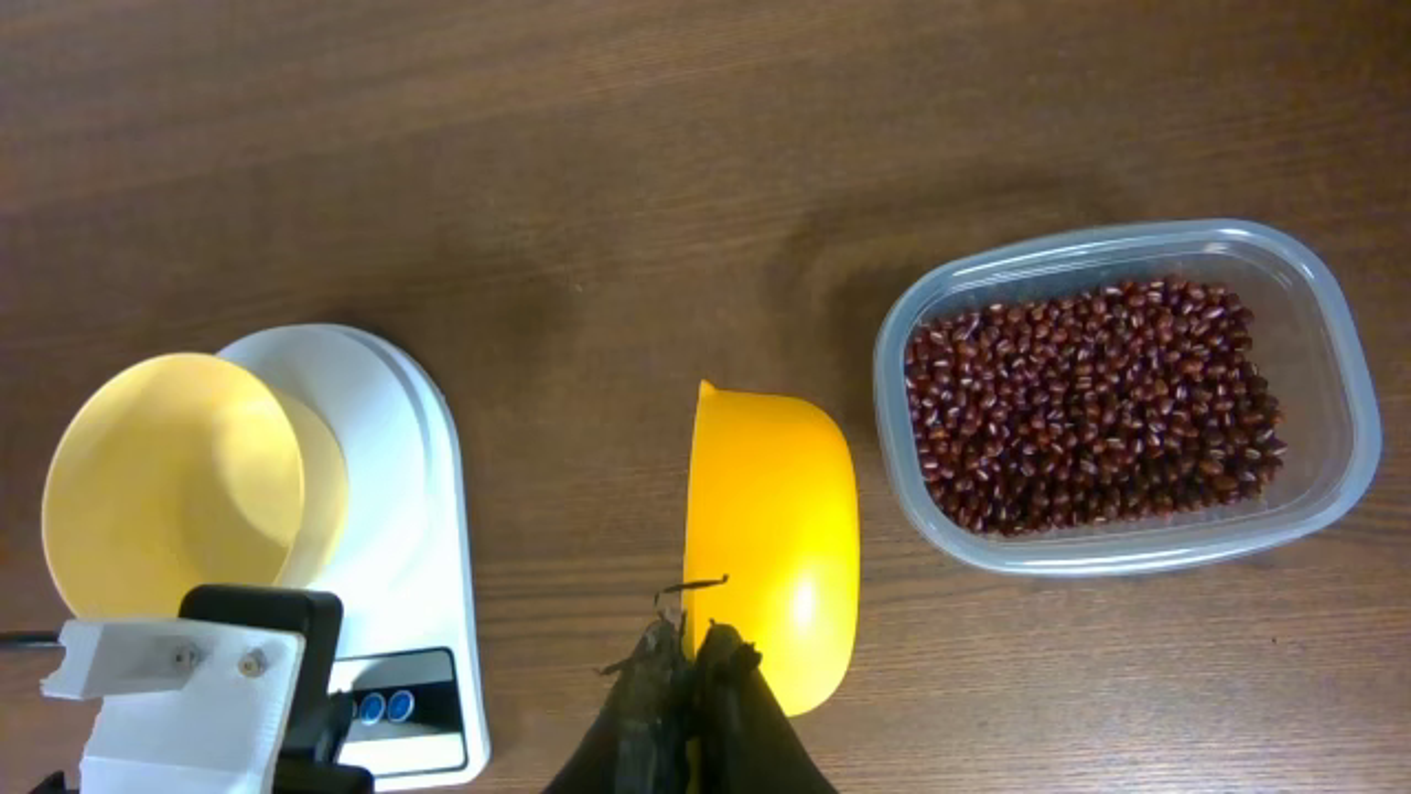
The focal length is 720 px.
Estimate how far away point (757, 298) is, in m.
0.353
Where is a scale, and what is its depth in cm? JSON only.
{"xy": [393, 574], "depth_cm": 32.5}
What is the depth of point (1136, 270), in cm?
27.5
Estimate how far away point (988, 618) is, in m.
0.315
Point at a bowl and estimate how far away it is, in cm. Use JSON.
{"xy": [1231, 252], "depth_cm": 25.9}
